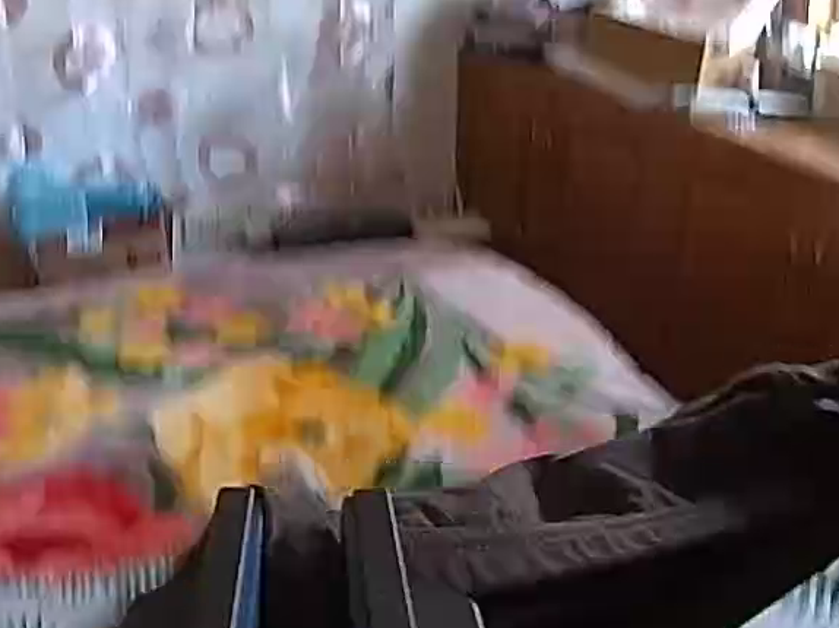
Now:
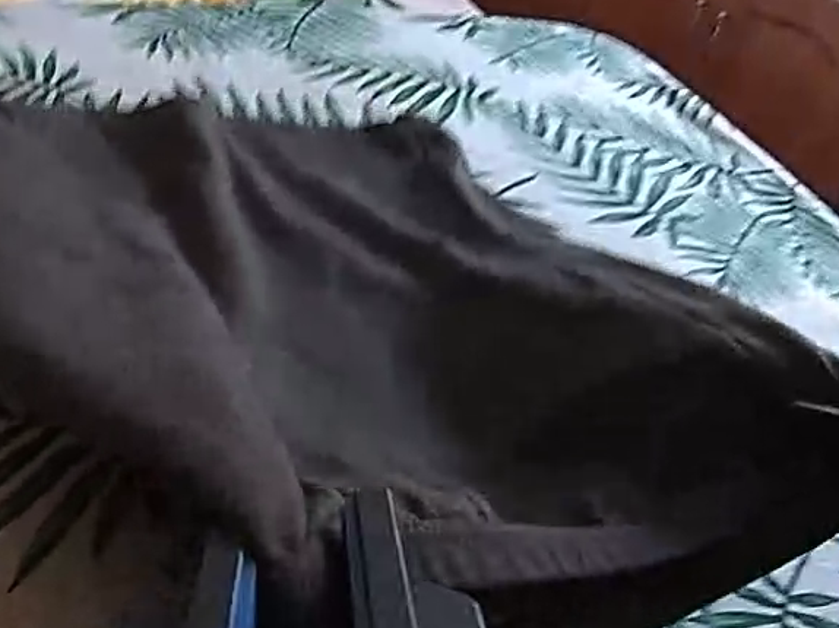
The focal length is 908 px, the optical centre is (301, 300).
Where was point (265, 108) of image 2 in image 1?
out of view
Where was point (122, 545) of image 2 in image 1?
out of view
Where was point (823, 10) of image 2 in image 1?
out of view
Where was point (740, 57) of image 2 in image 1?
out of view
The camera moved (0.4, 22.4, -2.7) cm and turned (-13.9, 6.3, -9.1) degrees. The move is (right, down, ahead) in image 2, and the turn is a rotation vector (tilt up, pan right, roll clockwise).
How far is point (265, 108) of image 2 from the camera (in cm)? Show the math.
In image 1: out of view, so can't triangulate
Depth ≈ 39.8 cm
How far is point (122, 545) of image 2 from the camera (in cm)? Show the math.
In image 1: out of view, so can't triangulate
Depth ≈ 21.3 cm
